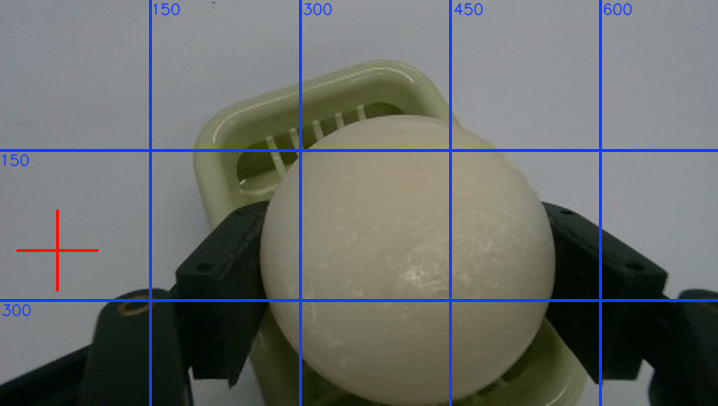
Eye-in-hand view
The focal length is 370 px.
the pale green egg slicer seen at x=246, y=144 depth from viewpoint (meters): 0.126
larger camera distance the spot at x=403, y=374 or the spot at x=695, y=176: spot at x=695, y=176
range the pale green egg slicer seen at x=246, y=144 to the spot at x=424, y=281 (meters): 0.085
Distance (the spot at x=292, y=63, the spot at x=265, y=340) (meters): 0.127
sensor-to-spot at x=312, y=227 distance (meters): 0.072
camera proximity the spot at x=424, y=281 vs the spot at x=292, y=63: spot at x=424, y=281
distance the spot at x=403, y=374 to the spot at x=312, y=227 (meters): 0.032
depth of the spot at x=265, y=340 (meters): 0.086
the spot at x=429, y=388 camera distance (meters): 0.065
